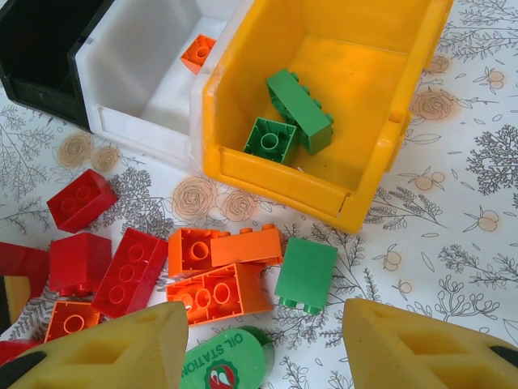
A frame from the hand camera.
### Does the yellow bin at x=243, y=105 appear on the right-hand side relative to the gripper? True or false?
False.

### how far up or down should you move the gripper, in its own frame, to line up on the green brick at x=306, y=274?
5.6 cm down.

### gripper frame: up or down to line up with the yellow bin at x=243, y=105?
Up.

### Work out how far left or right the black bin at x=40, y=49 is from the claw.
22.3 cm to the left.

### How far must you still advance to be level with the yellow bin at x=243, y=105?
16.9 cm.

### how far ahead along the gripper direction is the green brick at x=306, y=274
8.7 cm.

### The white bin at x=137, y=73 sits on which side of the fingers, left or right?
Left.

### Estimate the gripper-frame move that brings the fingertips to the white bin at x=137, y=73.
11.2 cm to the left / 5.0 cm up / 23.7 cm forward.

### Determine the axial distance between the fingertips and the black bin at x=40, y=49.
28.1 cm.

